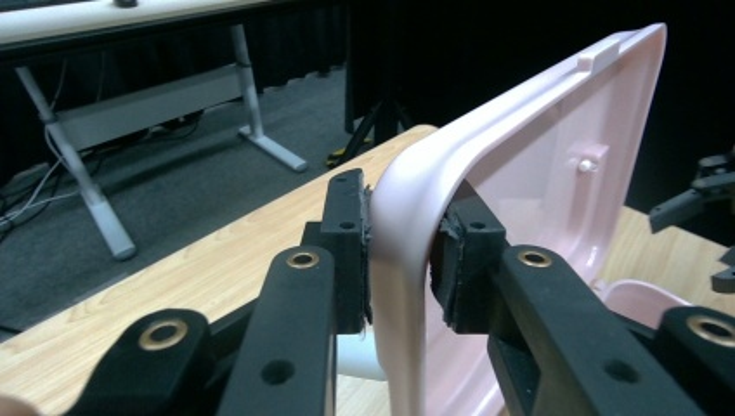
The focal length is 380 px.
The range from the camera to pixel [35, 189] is 153.3 cm.
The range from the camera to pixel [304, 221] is 49.7 cm.
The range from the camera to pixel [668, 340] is 6.1 cm.
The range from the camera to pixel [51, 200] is 150.0 cm.
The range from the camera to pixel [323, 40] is 246.6 cm.
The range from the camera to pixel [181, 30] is 98.4 cm.
